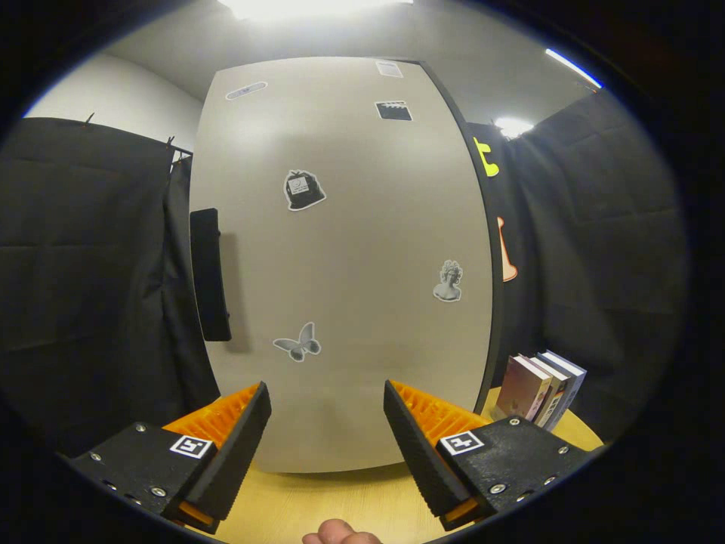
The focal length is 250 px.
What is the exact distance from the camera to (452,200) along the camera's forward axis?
0.274m

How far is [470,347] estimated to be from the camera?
0.279m

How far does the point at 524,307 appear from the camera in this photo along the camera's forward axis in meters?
0.860

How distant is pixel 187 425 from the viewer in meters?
0.069

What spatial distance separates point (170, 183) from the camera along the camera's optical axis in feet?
2.790

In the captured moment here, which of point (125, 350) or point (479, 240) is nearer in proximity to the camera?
point (479, 240)

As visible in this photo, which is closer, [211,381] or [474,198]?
[474,198]

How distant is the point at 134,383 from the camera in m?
0.525

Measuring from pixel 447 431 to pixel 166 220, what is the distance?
3.994ft

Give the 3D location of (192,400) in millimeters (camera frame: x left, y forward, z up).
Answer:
(693, 721, -625)

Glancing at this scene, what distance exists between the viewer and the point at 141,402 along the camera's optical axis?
51.6 cm

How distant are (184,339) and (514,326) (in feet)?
4.378

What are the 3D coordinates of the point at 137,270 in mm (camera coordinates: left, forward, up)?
(878, 675, 18)

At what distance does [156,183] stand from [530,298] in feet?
5.805

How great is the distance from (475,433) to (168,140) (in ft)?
5.302

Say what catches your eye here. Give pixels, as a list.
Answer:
- black handle (210, 275)
- light wooden table (323, 503)
- tall beige cabinet (342, 257)

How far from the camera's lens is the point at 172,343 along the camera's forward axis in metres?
0.737

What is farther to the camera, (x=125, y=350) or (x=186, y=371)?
(x=186, y=371)
